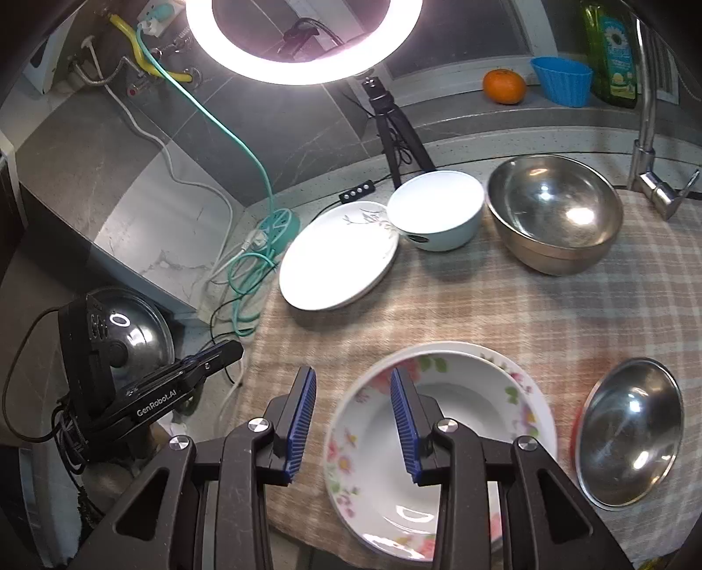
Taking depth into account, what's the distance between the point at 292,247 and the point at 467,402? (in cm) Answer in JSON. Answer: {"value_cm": 32.4}
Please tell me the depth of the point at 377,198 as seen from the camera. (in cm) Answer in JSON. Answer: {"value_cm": 45.8}
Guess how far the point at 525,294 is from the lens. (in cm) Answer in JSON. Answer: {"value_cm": 22.7}
